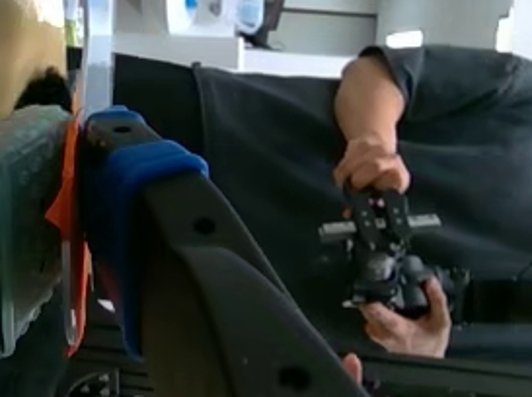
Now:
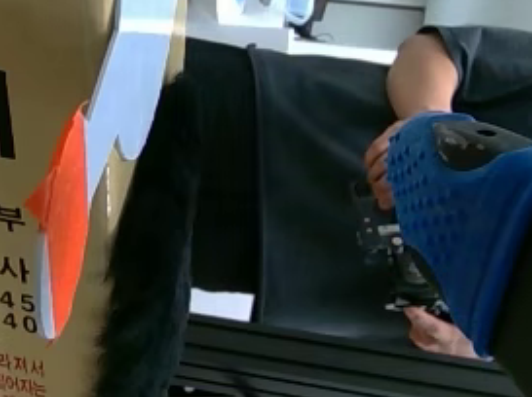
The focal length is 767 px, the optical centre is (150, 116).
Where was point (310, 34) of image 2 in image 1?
[265, 42]
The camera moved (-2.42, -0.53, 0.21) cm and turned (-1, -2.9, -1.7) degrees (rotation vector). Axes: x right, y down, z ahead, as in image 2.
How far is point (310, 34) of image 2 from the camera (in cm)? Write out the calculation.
In image 1: (265, 42)
Lens distortion: small
With the camera's turn undone = (265, 42) rotated by (1, 2.9, 1.7) degrees = (308, 32)
Disparity in x = 308 − 310 = -2 px, too small to triangulate
Depth by eye ≈ 318.8 cm
